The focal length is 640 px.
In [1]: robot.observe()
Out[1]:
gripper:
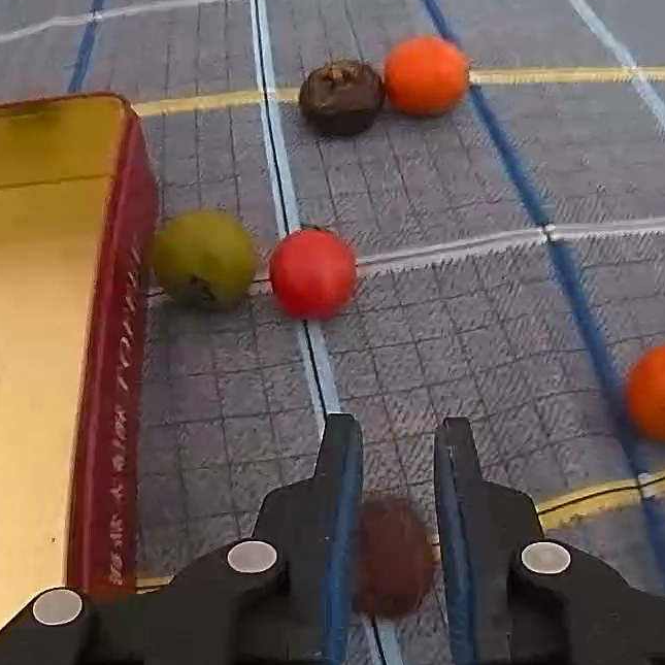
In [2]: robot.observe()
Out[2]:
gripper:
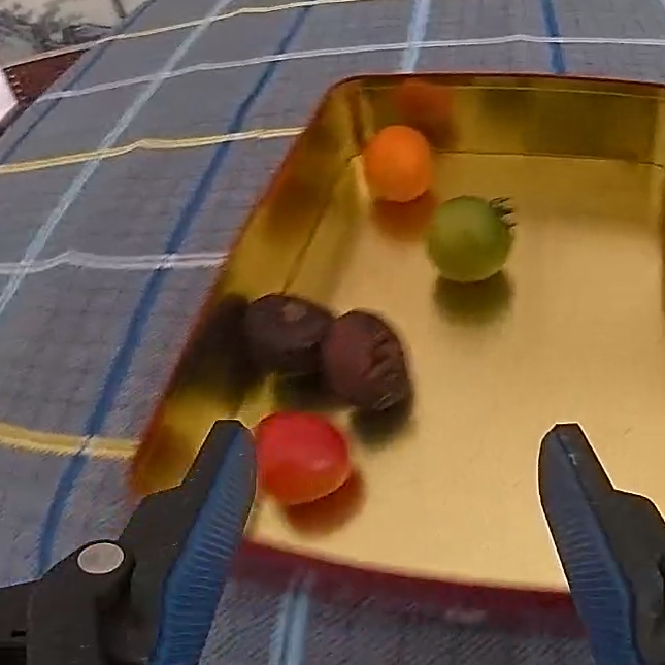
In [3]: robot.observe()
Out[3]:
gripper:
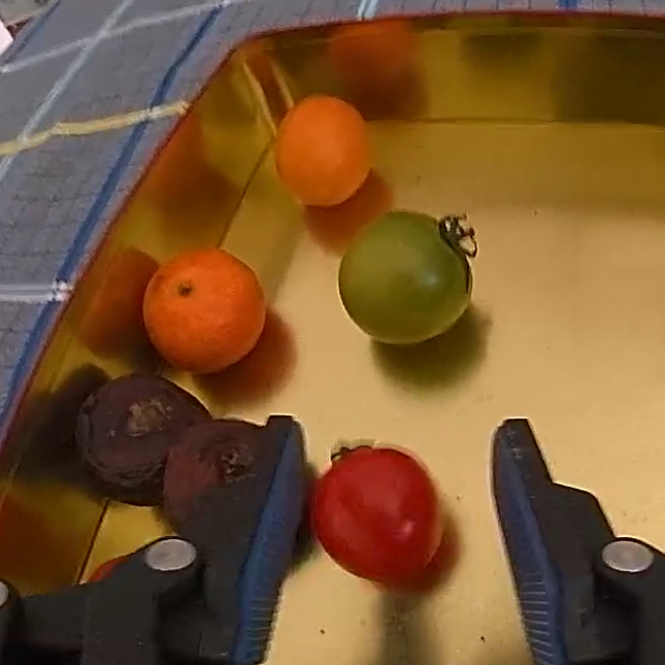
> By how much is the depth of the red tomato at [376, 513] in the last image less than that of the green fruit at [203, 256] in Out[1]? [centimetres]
8.4 cm
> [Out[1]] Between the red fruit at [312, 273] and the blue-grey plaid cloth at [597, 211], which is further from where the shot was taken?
the blue-grey plaid cloth
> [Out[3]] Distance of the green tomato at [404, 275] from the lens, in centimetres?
16.3 cm
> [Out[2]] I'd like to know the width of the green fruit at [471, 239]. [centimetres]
3.6 cm
